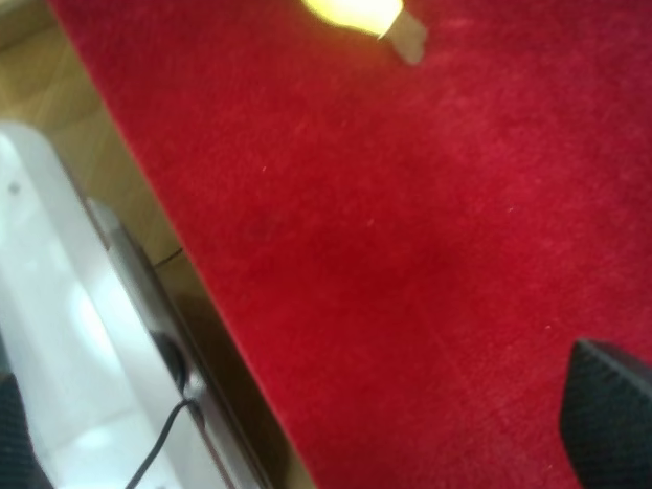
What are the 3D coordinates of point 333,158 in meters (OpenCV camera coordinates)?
(0.004, -0.049, 0.371)

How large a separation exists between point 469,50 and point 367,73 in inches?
2.47

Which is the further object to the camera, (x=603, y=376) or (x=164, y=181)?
(x=164, y=181)

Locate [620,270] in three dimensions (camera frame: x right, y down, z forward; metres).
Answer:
(0.156, 0.014, 0.343)

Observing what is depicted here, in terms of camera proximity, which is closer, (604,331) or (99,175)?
(604,331)

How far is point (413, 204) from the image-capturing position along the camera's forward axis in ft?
1.179

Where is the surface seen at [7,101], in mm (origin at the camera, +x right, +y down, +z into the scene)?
(-566, -255, 1166)

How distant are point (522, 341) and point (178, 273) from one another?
761 mm

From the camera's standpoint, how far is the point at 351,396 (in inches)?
12.86

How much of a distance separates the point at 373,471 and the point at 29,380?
1.048 ft

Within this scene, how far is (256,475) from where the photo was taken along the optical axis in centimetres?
69.3

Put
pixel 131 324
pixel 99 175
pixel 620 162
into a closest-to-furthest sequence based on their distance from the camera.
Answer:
pixel 620 162
pixel 131 324
pixel 99 175

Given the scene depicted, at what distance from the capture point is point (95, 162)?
1.110m

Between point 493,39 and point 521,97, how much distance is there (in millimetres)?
43

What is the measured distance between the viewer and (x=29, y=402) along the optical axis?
501 millimetres

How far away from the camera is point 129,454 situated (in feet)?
1.595

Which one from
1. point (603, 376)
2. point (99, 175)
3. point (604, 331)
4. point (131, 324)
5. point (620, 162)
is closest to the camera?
point (603, 376)

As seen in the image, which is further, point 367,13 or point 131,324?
point 131,324

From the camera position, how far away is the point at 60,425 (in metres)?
0.495

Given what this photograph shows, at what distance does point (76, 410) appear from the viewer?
0.498 metres

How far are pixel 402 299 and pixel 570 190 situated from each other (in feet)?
0.373

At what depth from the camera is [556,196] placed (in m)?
0.358

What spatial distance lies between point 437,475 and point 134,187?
89.2 cm
